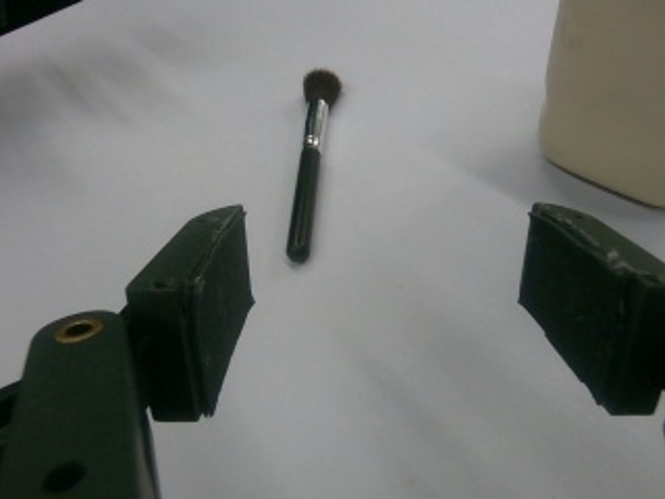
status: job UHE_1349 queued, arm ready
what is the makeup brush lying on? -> a white surface
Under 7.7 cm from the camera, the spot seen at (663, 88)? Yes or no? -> No.
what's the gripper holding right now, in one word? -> nothing
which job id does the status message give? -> the job id is UHE_1349.
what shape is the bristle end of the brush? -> rounded and fluffy
